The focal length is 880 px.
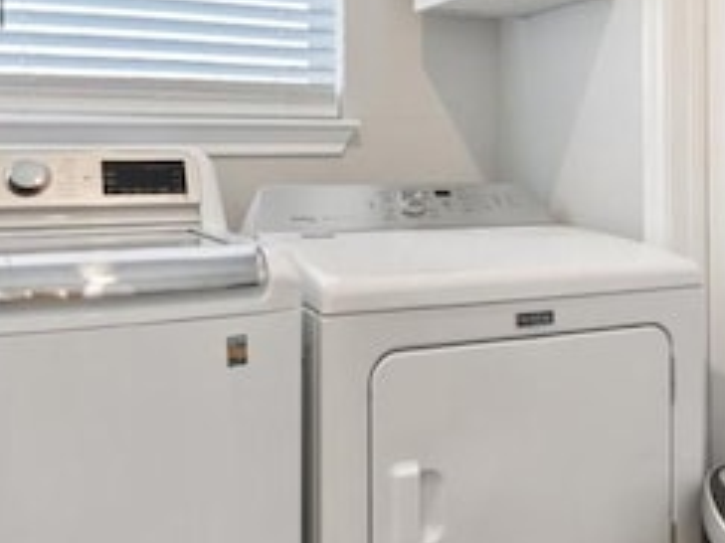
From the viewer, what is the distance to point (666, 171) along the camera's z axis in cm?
167

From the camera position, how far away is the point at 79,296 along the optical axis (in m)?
1.20

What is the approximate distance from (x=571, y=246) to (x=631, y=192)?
0.23 metres

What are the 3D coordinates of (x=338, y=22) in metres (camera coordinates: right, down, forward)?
(-0.05, -0.62, 2.13)

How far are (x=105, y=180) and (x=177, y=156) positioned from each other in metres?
0.14

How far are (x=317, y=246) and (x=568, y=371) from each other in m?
0.56

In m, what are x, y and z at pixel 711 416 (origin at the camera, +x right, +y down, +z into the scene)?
(0.71, 0.29, 1.76)

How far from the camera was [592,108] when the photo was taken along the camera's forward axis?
1.89 meters

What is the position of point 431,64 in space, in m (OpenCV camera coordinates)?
(0.18, -0.54, 2.21)

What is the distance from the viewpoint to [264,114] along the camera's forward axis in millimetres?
2114

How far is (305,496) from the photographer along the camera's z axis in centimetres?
140

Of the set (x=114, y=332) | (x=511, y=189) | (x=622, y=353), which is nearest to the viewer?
(x=114, y=332)

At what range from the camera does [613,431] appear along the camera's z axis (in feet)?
4.78

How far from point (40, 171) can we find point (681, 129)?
121cm

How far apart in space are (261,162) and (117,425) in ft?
3.25

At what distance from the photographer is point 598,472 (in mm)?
1455

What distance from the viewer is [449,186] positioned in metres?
2.05

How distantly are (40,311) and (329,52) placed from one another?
1.18m

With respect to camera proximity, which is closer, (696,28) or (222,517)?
(222,517)

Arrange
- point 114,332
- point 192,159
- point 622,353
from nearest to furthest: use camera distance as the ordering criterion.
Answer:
point 114,332, point 622,353, point 192,159

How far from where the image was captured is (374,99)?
7.11 feet

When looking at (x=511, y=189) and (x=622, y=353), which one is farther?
(x=511, y=189)

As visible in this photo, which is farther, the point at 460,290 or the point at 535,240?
the point at 535,240
